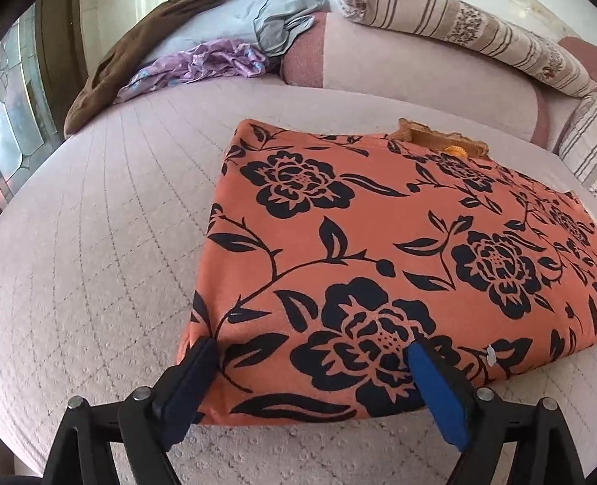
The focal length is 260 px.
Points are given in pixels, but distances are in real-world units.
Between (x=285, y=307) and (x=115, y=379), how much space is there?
111 mm

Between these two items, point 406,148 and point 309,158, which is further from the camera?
point 406,148

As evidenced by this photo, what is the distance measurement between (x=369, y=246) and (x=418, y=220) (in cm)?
5.0

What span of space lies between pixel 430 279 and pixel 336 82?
1.870 ft

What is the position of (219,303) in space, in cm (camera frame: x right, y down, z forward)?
(-3.8, 2.9, 12.0)

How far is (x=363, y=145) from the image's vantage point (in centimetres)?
24.7

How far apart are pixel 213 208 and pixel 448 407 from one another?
165 mm

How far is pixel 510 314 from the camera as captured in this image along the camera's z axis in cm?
11.2

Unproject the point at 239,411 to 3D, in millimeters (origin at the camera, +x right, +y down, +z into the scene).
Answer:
(-26, 70, 91)

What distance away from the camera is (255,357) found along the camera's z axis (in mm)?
105

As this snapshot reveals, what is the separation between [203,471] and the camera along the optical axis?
3.20 inches

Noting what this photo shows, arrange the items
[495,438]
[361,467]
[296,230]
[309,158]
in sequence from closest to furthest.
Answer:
[495,438] < [361,467] < [296,230] < [309,158]

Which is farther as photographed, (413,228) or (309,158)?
(309,158)

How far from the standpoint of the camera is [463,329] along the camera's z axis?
110 millimetres

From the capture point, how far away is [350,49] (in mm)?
481

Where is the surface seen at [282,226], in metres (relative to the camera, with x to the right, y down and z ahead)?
(-0.010, -0.010, 0.158)

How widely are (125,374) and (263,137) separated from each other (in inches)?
8.67

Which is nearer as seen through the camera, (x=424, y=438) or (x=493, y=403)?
(x=493, y=403)

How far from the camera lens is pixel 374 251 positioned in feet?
0.48

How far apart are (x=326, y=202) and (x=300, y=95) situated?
388 millimetres

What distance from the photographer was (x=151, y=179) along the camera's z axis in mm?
241

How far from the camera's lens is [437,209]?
178 millimetres

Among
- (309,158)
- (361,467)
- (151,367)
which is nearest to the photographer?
(361,467)
